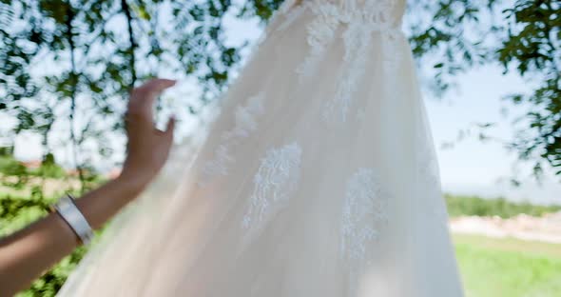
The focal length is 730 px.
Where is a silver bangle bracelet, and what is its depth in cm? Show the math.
Location: (74, 219)
Endpoints: (61, 198), (90, 241)
Size in pixels = √((90 - 61)² + (241 - 198)²) = 52 px
Physical size ≈ 6.3 cm
Distance from the camera = focal length · physical size / size in pixels = 730 · 6.3 / 52 = 88.4 cm
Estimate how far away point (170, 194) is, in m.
1.316
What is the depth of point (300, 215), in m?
1.271
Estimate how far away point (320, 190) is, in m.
1.298
